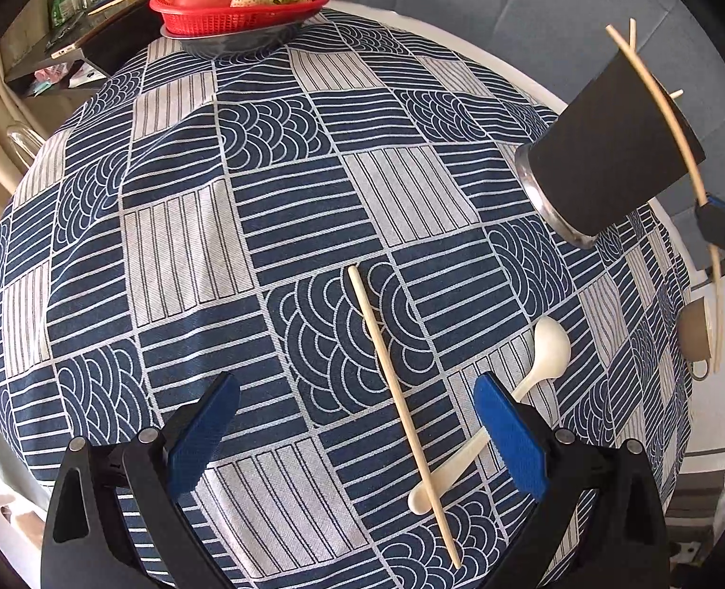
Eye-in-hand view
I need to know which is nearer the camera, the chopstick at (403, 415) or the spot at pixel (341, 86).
The chopstick at (403, 415)
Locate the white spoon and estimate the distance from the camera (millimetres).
(552, 351), 154 mm
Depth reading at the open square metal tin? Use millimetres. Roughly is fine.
This image doesn't seem to have an open square metal tin in it.
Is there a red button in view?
No
